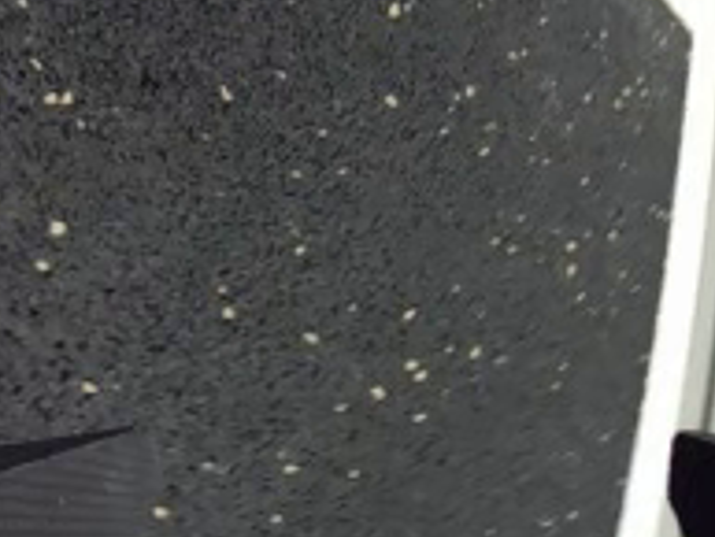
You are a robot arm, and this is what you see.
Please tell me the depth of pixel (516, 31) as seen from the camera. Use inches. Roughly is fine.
The z-distance from the camera to pixel (516, 31) is 15 in.

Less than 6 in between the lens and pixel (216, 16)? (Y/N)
N

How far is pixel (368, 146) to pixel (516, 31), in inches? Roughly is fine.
The 3D distance between pixel (368, 146) and pixel (516, 31) comes to 5 in.

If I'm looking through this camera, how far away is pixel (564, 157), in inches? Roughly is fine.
From the viewpoint of this photo, pixel (564, 157) is 16 in away.

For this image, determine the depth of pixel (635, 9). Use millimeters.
In camera coordinates, pixel (635, 9) has a depth of 455 mm.

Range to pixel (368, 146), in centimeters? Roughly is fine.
In this image, the depth of pixel (368, 146) is roughly 30 cm.

